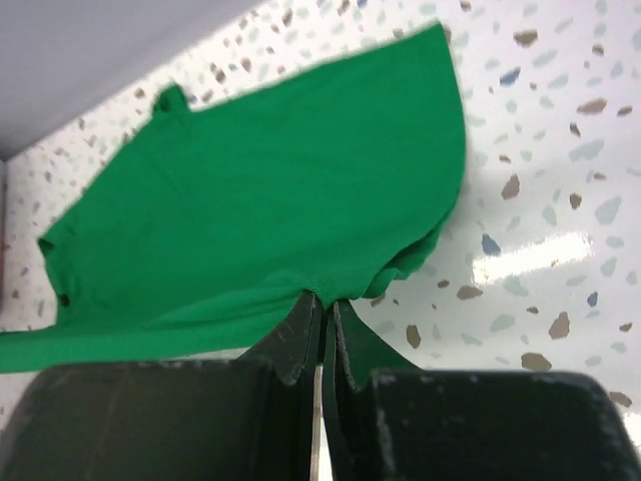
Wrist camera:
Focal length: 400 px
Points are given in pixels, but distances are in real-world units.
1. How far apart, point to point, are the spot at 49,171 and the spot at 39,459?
74.9 cm
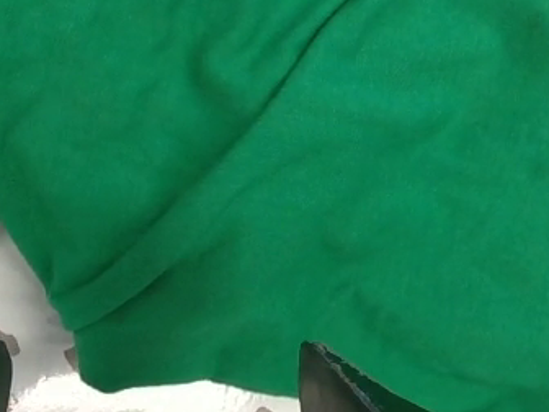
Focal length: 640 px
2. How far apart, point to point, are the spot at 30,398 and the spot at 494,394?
16.7 cm
